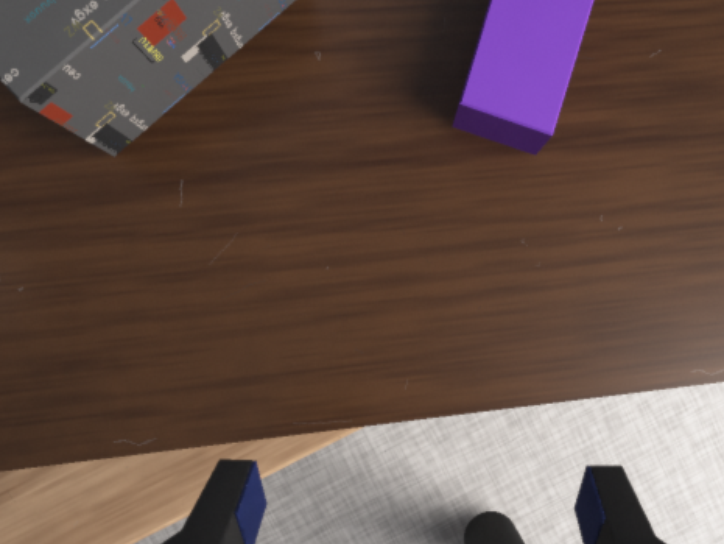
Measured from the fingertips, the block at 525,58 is 0.173 m away.
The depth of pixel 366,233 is 0.241 m.
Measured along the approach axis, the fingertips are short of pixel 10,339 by 0.090 m.
